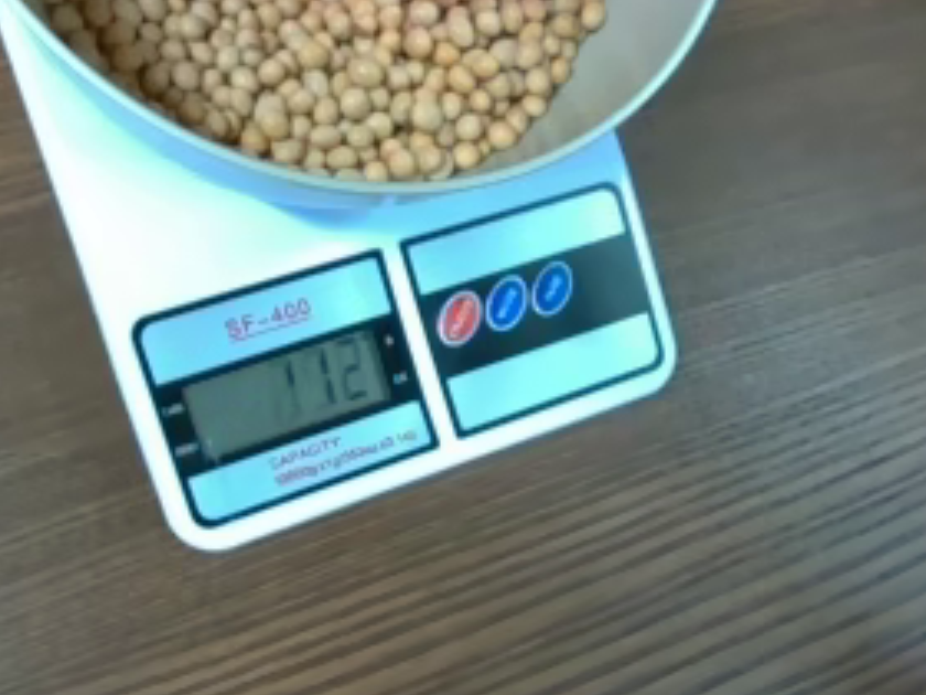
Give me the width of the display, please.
2.1 centimetres
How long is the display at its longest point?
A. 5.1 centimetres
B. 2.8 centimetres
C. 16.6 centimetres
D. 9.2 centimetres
A
